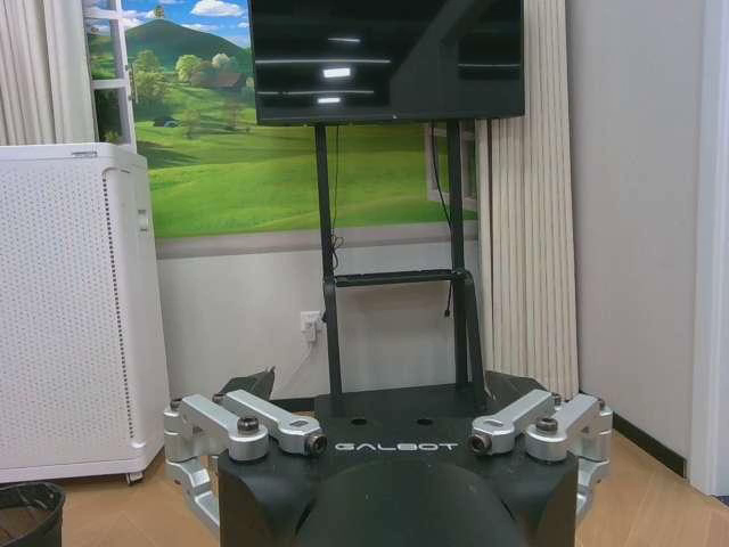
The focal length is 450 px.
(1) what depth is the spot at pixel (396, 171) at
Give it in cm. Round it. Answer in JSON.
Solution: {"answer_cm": 185}
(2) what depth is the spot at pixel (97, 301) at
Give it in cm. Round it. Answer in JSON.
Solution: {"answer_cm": 133}
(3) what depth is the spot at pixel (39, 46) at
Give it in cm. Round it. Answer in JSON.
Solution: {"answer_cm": 159}
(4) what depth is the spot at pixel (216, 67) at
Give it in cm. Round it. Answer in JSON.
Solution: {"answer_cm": 177}
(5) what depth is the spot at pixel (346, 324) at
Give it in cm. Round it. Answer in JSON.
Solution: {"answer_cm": 190}
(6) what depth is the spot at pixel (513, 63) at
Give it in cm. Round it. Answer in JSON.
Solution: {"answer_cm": 160}
